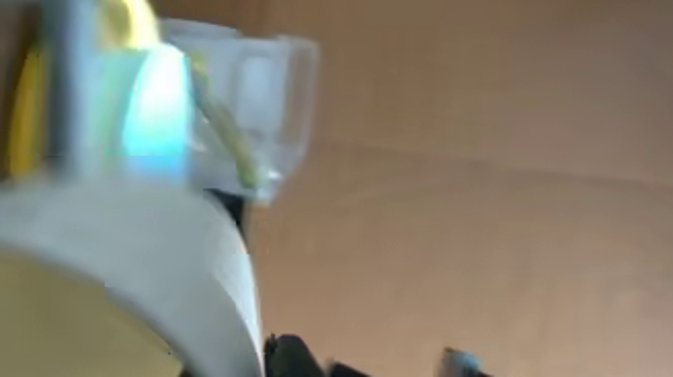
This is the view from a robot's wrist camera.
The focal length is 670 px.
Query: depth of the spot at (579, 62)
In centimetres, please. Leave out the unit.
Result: 102.8
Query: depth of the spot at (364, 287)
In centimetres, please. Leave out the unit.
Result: 112.7
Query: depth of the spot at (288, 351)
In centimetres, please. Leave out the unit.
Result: 8.8
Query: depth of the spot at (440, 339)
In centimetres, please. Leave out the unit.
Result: 114.3
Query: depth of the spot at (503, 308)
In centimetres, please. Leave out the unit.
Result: 112.6
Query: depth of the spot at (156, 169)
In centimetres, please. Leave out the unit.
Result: 42.4
